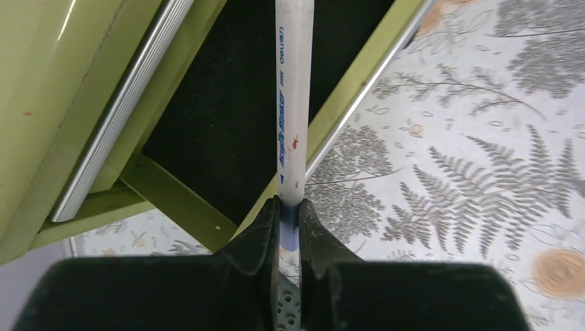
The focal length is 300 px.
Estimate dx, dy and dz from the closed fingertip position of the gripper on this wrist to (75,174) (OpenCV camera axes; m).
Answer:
(-0.115, -0.015, 0.008)

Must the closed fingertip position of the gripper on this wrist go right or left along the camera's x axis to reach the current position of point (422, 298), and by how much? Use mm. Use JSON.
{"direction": "right", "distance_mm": 16}

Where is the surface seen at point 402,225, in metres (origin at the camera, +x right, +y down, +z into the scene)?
(0.094, 0.049, 0.255)

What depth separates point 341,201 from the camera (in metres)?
0.27

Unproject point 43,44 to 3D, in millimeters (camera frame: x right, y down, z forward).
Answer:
(-90, -44, 105)

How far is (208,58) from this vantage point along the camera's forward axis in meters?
0.26

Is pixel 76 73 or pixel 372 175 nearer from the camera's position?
pixel 76 73

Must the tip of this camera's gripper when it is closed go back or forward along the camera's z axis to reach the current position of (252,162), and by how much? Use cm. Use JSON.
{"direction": "forward", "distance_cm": 11.3}

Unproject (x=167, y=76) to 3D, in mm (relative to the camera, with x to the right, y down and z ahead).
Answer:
(-82, -60, 192)

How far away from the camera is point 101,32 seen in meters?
0.11

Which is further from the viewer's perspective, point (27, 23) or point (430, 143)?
point (430, 143)

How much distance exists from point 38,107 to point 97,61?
0.03 metres

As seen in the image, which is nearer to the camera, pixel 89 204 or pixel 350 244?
pixel 89 204

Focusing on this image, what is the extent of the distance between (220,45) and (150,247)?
222 millimetres

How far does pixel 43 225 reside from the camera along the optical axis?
0.538 feet

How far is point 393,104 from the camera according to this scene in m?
0.25

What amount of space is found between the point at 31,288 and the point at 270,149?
361mm

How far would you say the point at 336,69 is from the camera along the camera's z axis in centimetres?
24.1

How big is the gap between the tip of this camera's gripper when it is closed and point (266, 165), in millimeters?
116

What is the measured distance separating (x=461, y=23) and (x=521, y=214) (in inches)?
6.22

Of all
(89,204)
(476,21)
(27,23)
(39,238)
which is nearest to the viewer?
(27,23)

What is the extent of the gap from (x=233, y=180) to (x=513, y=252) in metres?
0.24

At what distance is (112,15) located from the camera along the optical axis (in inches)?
4.37

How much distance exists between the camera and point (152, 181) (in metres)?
0.25

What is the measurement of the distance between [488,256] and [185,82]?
0.30m

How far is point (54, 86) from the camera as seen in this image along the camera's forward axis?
0.11 meters

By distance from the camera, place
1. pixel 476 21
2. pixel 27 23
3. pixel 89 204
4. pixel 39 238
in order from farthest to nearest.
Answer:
pixel 476 21, pixel 89 204, pixel 39 238, pixel 27 23
